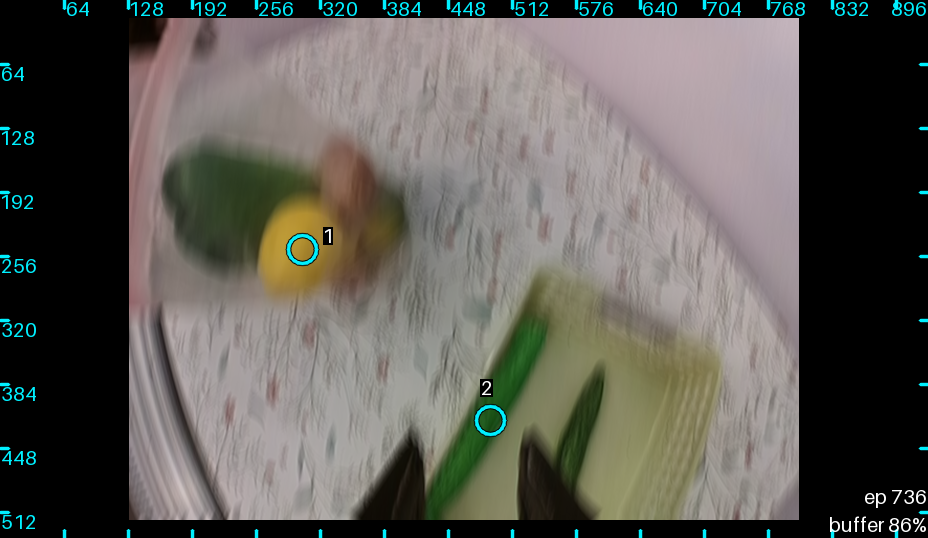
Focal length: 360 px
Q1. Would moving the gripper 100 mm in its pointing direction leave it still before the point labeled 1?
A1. yes

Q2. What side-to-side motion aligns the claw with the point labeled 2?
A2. right: 21 mm

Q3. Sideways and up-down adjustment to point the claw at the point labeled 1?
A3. left: 114 mm, then up: 0 mm

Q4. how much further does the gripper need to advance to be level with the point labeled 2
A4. 145 mm

